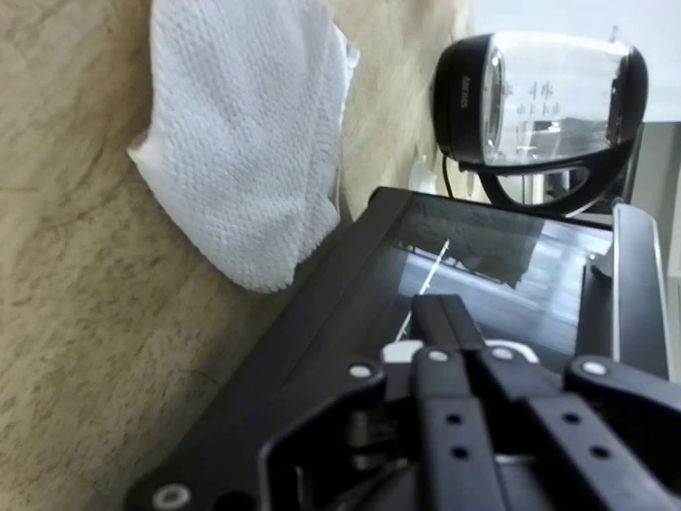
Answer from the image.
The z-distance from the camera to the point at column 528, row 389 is 4.4 inches.
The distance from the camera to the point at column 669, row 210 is 149.6 inches.
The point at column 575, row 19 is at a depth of 35.6 inches.
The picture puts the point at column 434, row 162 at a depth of 26.1 inches.
